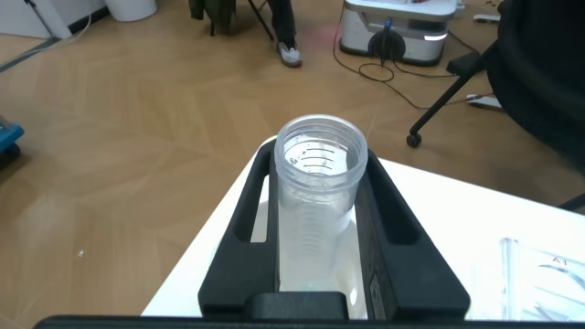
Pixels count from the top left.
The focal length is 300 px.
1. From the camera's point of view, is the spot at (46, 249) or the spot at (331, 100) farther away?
The spot at (331, 100)
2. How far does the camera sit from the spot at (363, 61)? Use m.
1.69 metres
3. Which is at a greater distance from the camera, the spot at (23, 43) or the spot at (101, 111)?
The spot at (23, 43)
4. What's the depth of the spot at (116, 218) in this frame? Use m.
1.09 metres
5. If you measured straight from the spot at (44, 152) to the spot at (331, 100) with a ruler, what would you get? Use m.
1.37 metres
